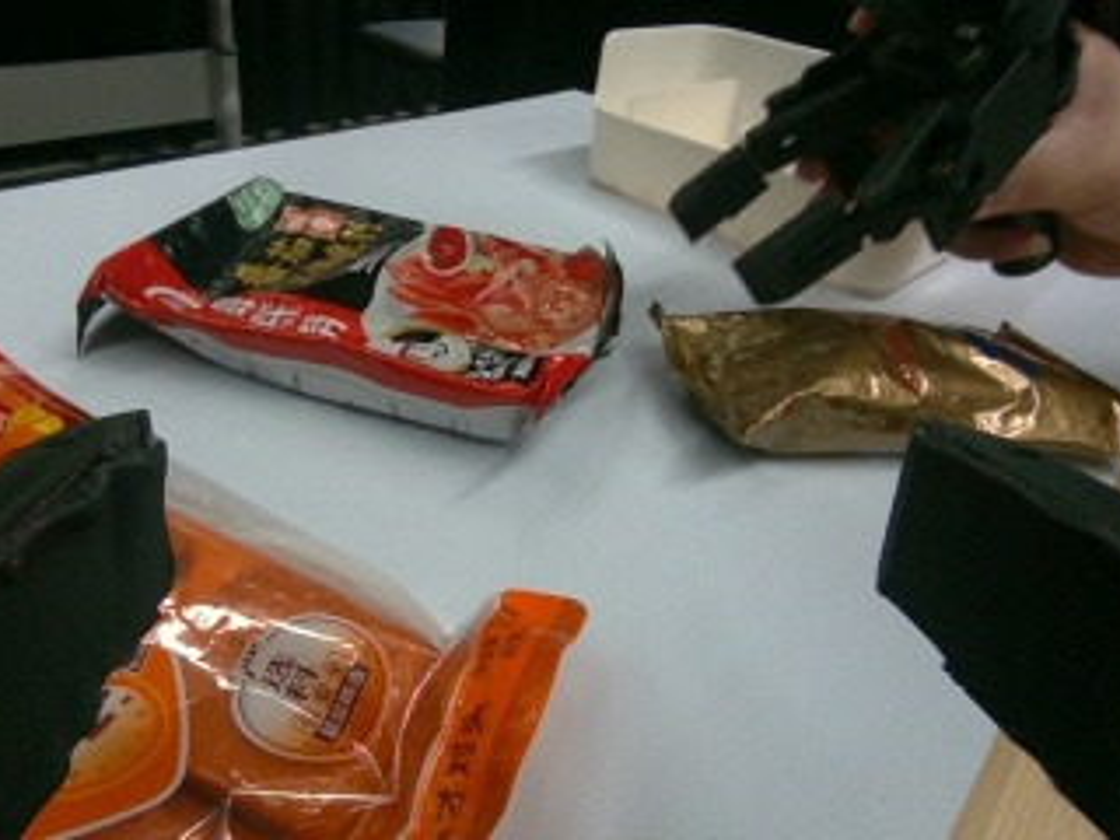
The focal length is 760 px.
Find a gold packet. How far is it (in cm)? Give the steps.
Location: (897, 376)
Edge pixels: (678, 377), (1119, 391)
Size in pixels = sqrt((1119 - 678)^2 + (391 - 377)^2) = 441 px
Actual size ≈ 17.2 cm
Distance from the camera = focal length * actual size / size in pixels = 760 * 17.2 / 441 = 29.6 cm
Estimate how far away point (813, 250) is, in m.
0.260
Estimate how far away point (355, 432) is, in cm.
27.7
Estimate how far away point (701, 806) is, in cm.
17.6
